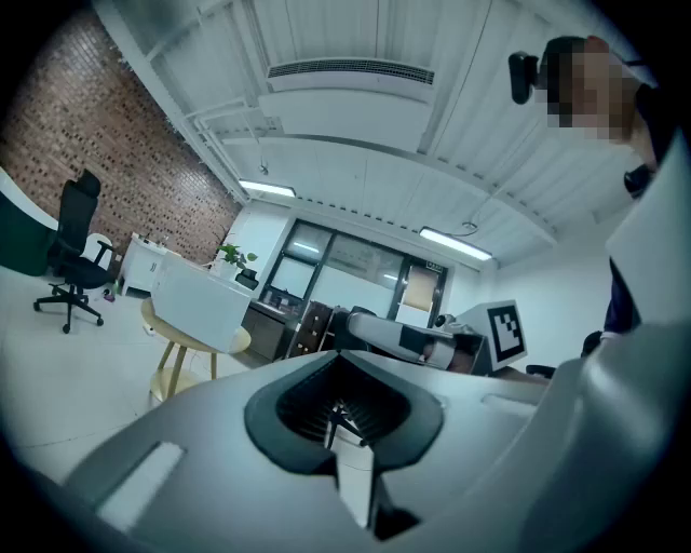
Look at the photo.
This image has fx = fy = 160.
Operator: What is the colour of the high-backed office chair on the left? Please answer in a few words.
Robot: Black
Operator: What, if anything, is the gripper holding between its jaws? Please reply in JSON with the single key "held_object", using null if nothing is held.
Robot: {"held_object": null}
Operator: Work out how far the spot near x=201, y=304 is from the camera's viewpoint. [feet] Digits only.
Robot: 1.6
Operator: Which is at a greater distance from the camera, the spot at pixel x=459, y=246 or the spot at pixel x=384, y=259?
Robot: spot at pixel x=384, y=259
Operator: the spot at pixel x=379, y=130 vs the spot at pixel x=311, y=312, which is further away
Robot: spot at pixel x=311, y=312
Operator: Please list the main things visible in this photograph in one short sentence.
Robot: The photograph shows a gripper, an office chair, a round wooden table, a potted plant, a brick wall, ceiling lights, a black-and-white square marker and a person.
